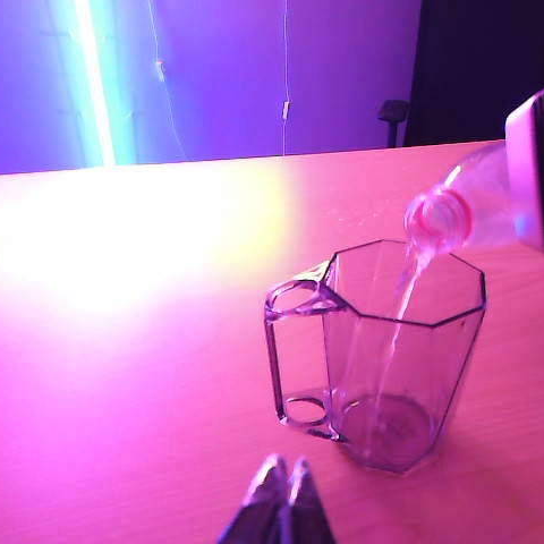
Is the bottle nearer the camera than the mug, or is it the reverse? the mug
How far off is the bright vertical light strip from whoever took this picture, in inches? approximately 65.2 in
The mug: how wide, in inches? approximately 3.9 in
